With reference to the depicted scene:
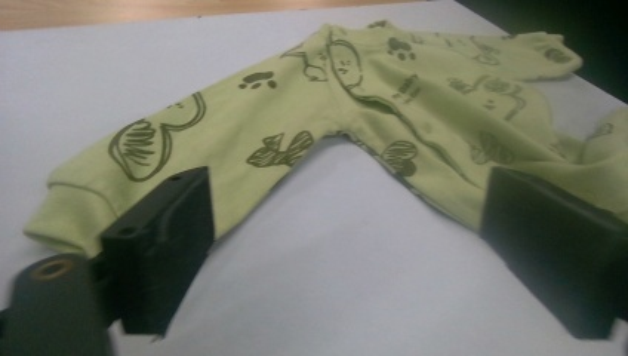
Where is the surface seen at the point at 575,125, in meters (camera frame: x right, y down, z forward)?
(0.261, -0.053, 0.319)

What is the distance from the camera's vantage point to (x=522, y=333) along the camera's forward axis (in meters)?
0.163

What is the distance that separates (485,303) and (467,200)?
6.4 centimetres

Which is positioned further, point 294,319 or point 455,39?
point 455,39

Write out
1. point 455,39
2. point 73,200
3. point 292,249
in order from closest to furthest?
1. point 73,200
2. point 292,249
3. point 455,39

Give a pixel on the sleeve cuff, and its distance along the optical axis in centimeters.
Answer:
(59, 212), 12.9 centimeters

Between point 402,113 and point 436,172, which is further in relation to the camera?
point 402,113

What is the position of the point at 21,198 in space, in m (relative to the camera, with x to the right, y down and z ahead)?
(-0.140, 0.009, 0.153)

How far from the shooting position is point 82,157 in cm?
15.7

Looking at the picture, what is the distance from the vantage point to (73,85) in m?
0.209

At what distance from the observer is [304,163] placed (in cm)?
20.7

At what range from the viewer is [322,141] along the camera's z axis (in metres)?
0.225

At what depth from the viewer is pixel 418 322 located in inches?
6.11

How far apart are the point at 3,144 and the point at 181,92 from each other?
3.97 inches

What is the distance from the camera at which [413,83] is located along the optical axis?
0.276 meters

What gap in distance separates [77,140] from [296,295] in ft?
0.497

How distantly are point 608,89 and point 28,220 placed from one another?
57.4 cm

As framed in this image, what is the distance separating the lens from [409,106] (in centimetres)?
26.8
